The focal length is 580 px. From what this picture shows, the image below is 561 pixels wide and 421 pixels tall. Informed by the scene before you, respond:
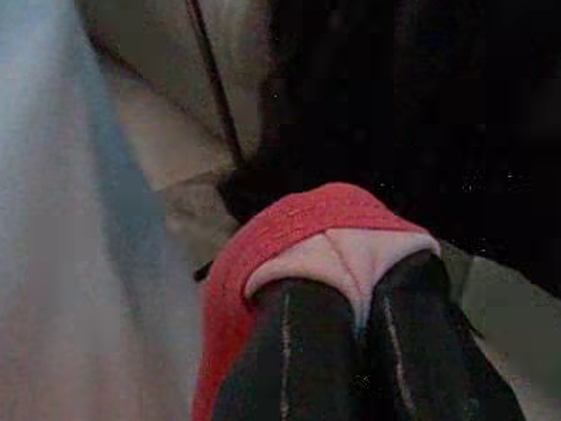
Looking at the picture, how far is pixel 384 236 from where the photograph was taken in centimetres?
8.3

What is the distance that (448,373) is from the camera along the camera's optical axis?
0.208ft

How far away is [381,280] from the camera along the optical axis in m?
0.079

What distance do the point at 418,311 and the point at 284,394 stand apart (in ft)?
0.073

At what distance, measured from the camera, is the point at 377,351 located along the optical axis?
0.071 meters

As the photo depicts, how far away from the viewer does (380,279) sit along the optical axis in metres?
0.079

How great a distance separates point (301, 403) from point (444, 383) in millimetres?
16

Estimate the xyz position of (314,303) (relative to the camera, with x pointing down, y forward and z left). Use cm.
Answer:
(1.2, 7.2, -0.4)

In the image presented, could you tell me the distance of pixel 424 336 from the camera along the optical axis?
0.068 meters

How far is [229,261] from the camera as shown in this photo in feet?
0.300

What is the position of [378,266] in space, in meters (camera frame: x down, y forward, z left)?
(0.008, 0.080, -0.014)

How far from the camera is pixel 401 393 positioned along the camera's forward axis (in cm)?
6.3

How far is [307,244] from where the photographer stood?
0.082m

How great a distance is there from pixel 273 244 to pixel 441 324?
0.027 m

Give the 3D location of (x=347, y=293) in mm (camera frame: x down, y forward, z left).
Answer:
(11, 75, -9)
